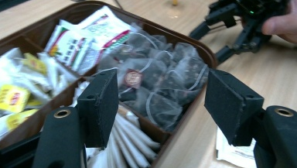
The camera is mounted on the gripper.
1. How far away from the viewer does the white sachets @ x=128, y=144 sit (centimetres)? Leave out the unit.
14.8
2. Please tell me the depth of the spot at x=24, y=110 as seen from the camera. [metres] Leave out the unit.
0.192
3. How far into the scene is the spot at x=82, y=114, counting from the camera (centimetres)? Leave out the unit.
7.8
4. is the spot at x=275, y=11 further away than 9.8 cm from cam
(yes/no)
yes
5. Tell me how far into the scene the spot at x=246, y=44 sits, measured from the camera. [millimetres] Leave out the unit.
238
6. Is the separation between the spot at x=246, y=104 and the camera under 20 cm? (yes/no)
yes
